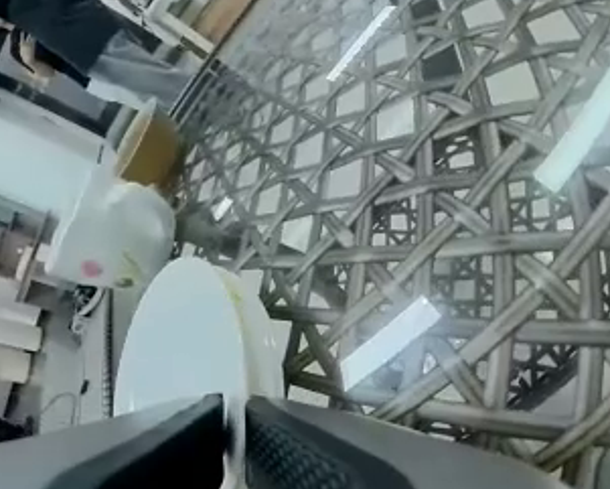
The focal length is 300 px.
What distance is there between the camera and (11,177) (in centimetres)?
210.5

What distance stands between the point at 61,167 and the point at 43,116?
154.4 centimetres

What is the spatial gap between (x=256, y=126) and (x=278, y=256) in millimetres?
132

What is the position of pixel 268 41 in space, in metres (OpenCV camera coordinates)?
(-0.031, -0.221, 0.299)

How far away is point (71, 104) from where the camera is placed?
12.627 feet

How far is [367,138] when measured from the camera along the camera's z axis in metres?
0.17

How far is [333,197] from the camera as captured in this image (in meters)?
0.17

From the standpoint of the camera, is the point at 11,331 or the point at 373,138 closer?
the point at 373,138

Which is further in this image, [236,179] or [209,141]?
[209,141]

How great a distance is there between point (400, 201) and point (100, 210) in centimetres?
20.0

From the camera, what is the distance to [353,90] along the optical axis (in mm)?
190

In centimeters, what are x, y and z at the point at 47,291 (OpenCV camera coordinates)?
(-275.6, 51.4, 254.5)

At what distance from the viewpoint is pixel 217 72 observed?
0.36 m

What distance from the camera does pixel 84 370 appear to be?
2170 mm

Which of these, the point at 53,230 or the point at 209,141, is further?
the point at 53,230

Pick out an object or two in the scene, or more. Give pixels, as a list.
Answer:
- woven worktop (552, 147)

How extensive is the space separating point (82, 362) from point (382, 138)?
3.20 metres

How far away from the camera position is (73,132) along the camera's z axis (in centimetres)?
372.0
